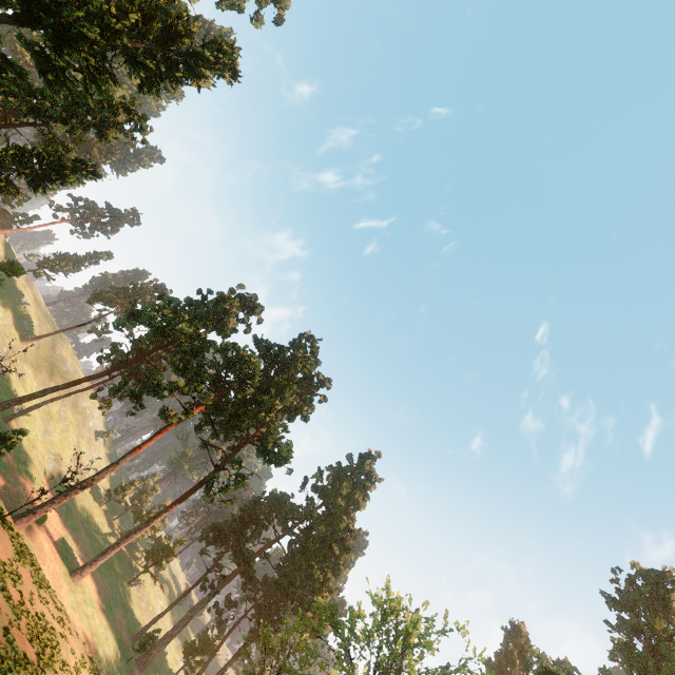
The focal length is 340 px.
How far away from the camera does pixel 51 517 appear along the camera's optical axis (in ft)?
122

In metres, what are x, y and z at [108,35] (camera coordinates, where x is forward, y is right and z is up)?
(26.53, -18.03, 23.75)

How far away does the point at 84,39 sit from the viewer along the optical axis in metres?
25.4

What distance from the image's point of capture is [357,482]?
58.9m

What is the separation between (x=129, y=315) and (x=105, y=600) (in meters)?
32.5

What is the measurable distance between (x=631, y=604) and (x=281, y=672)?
51.1 meters

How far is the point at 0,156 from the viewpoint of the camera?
26.1 metres

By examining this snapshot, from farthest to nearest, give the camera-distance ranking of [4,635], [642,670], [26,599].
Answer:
[642,670] > [26,599] > [4,635]

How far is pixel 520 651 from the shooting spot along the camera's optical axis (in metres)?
54.8

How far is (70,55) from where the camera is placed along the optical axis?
2591cm

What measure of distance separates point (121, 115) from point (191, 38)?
11254 millimetres

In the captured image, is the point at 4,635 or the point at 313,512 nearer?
the point at 4,635

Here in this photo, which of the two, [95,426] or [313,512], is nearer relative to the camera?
[313,512]

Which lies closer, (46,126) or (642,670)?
(46,126)

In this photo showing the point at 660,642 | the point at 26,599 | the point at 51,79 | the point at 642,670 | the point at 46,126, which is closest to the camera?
the point at 26,599

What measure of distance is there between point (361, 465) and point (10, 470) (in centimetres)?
4772

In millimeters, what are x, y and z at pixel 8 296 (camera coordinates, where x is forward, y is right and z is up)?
(56000, -54513, 6738)

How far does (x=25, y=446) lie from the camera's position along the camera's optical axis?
41500 millimetres

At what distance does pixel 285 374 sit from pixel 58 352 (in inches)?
2110

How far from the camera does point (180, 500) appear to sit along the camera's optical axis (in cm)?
3862

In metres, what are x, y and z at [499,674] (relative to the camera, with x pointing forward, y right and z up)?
(52.28, 25.08, -52.20)

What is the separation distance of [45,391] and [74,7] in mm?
30934

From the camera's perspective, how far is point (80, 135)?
3462 centimetres
